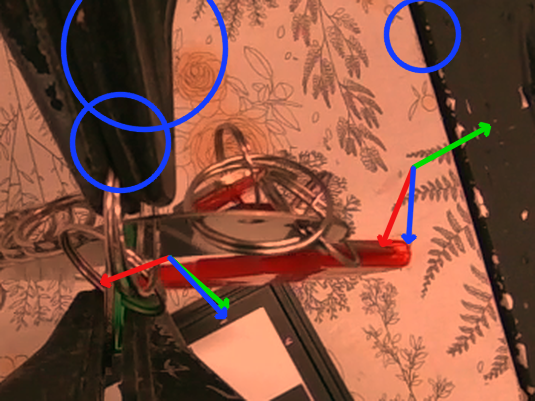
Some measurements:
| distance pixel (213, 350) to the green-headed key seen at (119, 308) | 0.167 m |
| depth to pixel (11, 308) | 0.286 m |
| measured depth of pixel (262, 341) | 0.287 m |
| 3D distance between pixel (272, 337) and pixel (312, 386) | 0.026 m |
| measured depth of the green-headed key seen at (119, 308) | 0.121 m |
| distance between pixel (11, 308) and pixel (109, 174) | 0.219 m |
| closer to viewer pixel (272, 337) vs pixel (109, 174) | pixel (109, 174) |
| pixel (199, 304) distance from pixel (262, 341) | 0.031 m |
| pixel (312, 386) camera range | 0.287 m |
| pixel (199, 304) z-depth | 0.286 m |
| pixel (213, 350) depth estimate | 0.282 m |
